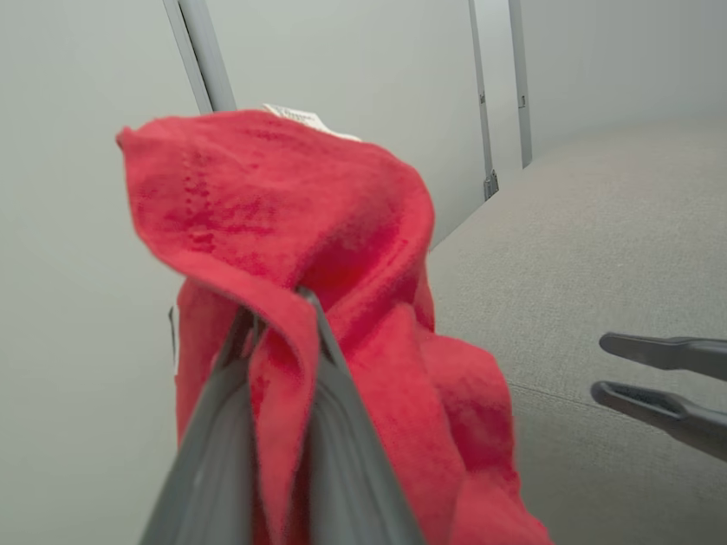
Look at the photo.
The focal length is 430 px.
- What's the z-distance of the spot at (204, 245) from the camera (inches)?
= 3.3
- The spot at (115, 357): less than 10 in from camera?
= No
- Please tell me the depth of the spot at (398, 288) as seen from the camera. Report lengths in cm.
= 11.1
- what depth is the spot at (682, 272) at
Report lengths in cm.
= 52.8
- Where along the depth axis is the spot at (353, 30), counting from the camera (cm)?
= 91.0
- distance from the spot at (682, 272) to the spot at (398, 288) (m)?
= 0.540
